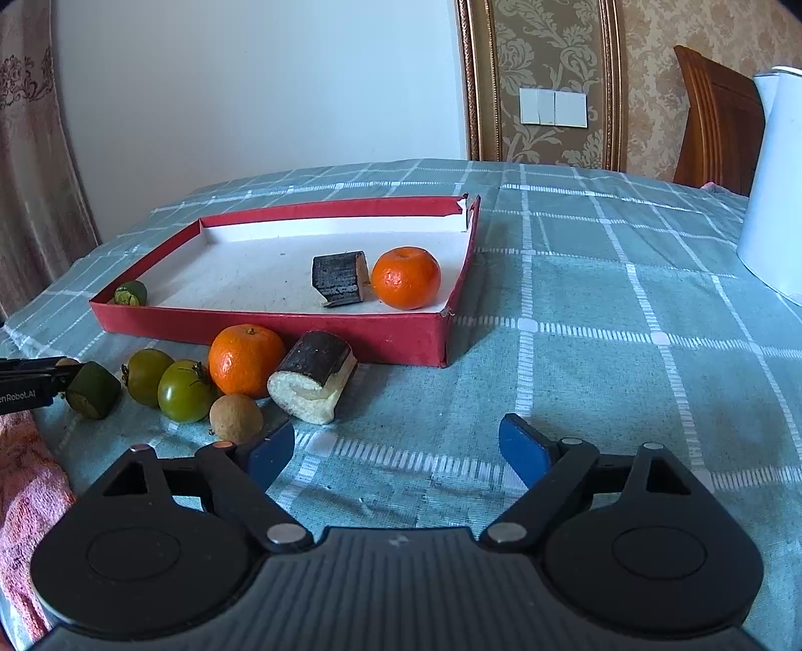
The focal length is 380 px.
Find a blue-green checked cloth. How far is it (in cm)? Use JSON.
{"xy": [614, 319], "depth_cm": 21.5}
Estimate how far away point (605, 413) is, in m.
0.159
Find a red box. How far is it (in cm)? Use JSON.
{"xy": [226, 270], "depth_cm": 32.9}
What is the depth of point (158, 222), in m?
0.564
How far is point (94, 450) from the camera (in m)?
0.163
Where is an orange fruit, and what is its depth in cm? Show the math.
Pixel: (405, 279)
Edge pixels: (371, 278), (440, 278)
Size in the image = 440 - 371 = 69 px
Actual size ≈ 4.4 cm
Depth = focal length * actual size / size in the image = 380 * 4.4 / 69 = 24.2 cm
